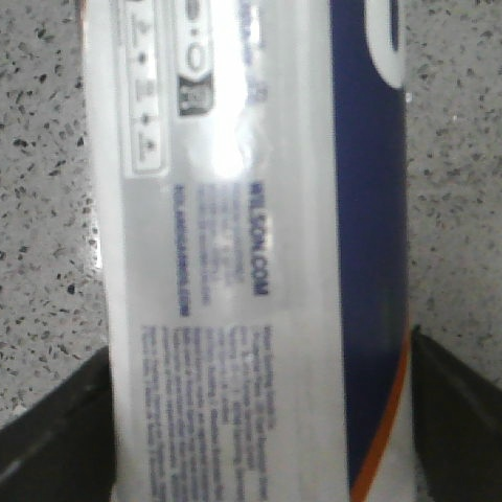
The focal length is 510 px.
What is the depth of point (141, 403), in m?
0.079
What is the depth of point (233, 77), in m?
0.076
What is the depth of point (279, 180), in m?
0.077
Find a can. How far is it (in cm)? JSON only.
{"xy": [246, 117], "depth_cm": 7.6}
